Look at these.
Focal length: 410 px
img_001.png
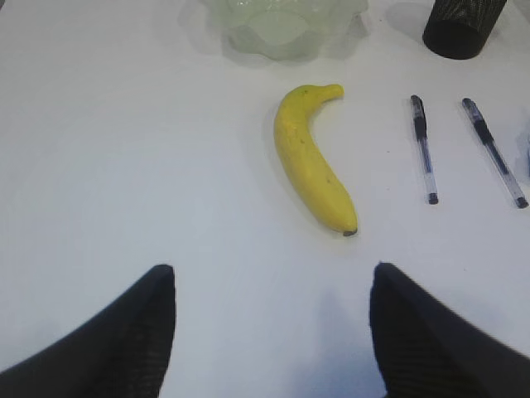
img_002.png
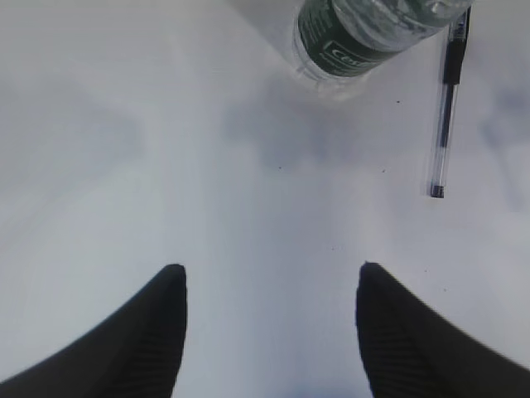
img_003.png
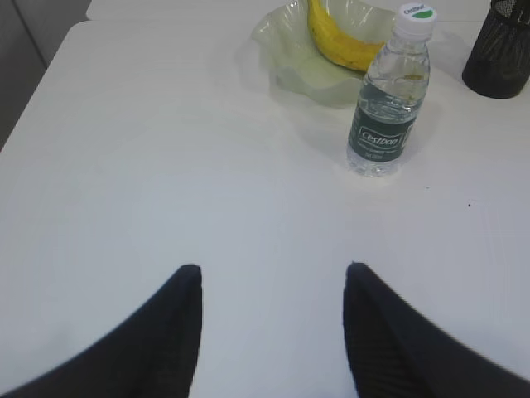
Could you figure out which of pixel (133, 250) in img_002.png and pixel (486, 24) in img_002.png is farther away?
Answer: pixel (486, 24) in img_002.png
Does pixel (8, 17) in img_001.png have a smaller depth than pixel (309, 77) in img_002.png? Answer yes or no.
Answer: No
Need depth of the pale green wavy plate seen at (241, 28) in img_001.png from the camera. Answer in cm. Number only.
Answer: 52.2
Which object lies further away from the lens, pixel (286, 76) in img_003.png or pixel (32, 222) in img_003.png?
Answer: pixel (286, 76) in img_003.png
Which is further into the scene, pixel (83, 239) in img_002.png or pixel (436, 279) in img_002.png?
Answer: pixel (436, 279) in img_002.png
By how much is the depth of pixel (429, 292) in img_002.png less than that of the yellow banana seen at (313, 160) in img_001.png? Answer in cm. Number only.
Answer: 7.6
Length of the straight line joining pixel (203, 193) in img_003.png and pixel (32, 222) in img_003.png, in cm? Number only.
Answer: 17.4
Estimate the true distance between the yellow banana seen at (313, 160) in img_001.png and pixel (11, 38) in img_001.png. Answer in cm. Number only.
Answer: 44.7
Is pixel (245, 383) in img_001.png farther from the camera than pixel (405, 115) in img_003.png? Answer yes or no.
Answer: No
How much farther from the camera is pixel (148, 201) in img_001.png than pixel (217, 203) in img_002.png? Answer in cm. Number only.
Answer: 12.4
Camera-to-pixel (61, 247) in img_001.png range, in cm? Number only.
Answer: 36.7
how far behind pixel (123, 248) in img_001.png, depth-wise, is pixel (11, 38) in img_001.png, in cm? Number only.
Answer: 17.3
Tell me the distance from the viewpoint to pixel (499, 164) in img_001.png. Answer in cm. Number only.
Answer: 43.4
